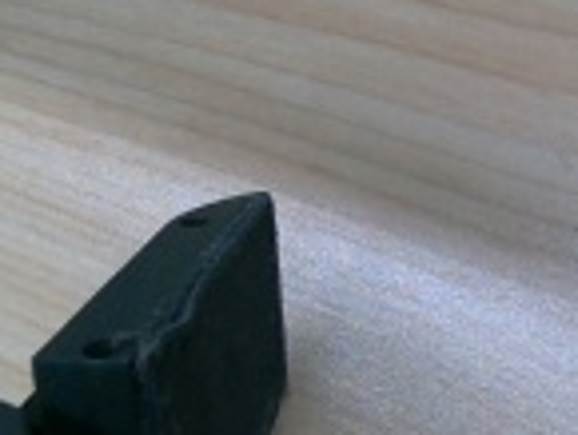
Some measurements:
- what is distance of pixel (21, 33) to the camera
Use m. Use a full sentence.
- Along the camera's viewing axis, pixel (21, 33) is 0.144 metres out.
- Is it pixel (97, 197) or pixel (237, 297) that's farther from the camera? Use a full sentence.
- Of pixel (97, 197) and pixel (237, 297), the one with the larger depth is pixel (97, 197).
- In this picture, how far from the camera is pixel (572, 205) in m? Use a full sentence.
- Looking through the camera, pixel (572, 205) is about 0.112 metres away.
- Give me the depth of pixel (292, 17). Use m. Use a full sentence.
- The distance between the camera and pixel (292, 17) comes out to 0.137 metres.
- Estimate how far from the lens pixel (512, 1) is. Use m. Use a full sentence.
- The z-distance from the camera to pixel (512, 1) is 0.131 metres.
